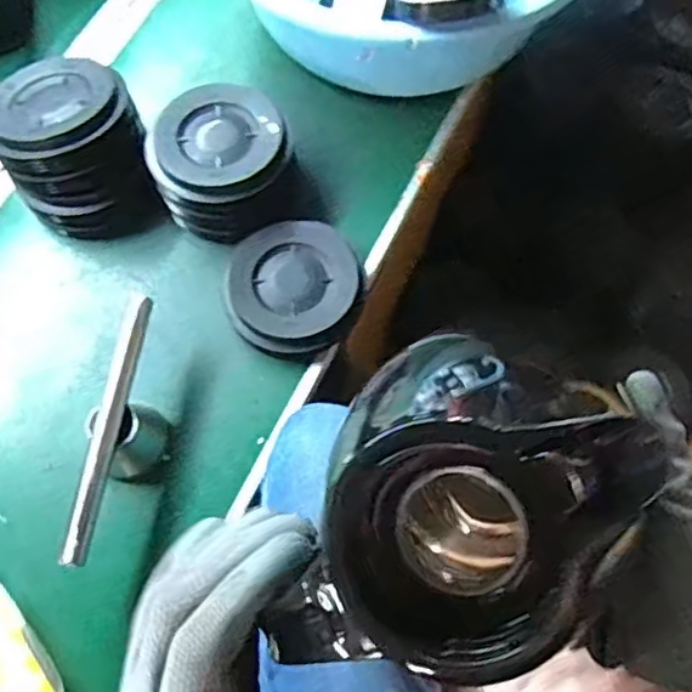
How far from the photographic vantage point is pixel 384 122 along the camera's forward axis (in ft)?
2.353

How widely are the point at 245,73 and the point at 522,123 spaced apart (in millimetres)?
363

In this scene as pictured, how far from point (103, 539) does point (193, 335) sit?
0.596ft

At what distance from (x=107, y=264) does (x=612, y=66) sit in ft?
2.055

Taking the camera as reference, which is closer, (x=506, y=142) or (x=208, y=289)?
(x=208, y=289)

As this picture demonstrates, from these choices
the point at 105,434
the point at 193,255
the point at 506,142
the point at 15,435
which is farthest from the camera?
the point at 506,142

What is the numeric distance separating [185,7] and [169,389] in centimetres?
41.1

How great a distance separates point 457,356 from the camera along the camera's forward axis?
1.086 ft

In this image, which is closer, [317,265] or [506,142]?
[317,265]

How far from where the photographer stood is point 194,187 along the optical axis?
604 millimetres

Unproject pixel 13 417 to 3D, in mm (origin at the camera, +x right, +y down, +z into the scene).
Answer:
(-274, 59, 596)

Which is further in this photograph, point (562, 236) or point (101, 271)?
point (562, 236)

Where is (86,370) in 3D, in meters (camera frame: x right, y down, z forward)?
(-0.220, 0.021, 0.615)

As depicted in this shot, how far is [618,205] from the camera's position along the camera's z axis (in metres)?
0.900

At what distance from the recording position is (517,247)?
93.4 centimetres

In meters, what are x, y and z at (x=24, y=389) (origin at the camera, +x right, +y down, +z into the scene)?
(-0.269, 0.036, 0.607)

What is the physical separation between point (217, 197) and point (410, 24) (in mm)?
207

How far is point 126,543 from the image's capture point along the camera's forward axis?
1.868 feet

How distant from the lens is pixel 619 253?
2.984 ft

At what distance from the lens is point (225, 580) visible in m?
0.242

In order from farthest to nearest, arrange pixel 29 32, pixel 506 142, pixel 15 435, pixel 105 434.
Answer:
pixel 506 142 → pixel 29 32 → pixel 15 435 → pixel 105 434

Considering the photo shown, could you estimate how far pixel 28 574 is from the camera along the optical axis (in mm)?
555

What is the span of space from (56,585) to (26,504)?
0.229 feet
